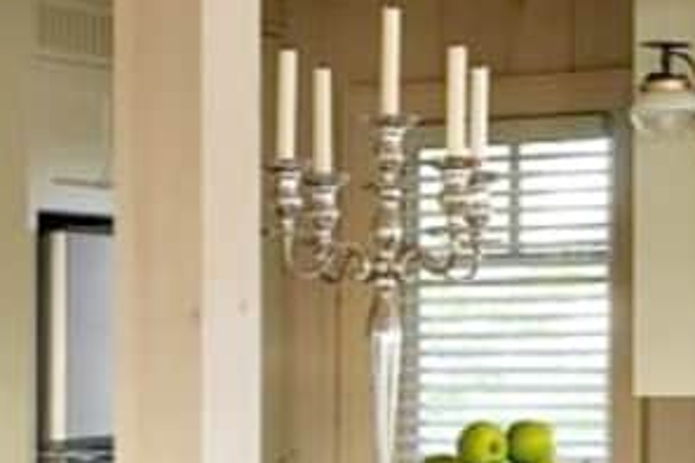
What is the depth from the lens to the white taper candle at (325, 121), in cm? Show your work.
Opposite edges: (323, 66), (323, 175)
True size across the view: about 15.2 cm
Size in the image = 175 - 66 = 109 px
Focal length: about 2990 px
Distance from the camera = focal length * true size / size in the image = 2990 * 15.2 / 109 = 417.0 cm
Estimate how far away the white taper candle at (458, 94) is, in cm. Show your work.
Opposite edges: (457, 45), (456, 156)
True size across the view: about 15.7 cm
Size in the image = sqrt((457 - 456)^2 + (156 - 45)^2) = 111 px
Distance from the camera = focal length * true size / size in the image = 2990 * 15.7 / 111 = 422.9 cm
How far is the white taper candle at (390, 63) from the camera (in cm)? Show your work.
Opposite edges: (391, 6), (390, 120)
True size across the view: about 16.0 cm
Size in the image = sqrt((391 - 390)^2 + (120 - 6)^2) = 114 px
Distance from the camera = focal length * true size / size in the image = 2990 * 16.0 / 114 = 419.6 cm
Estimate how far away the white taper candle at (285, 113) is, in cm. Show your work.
Opposite edges: (288, 48), (286, 163)
True size across the view: about 15.8 cm
Size in the image = sqrt((288 - 286)^2 + (163 - 48)^2) = 115 px
Distance from the camera = focal length * true size / size in the image = 2990 * 15.8 / 115 = 410.8 cm
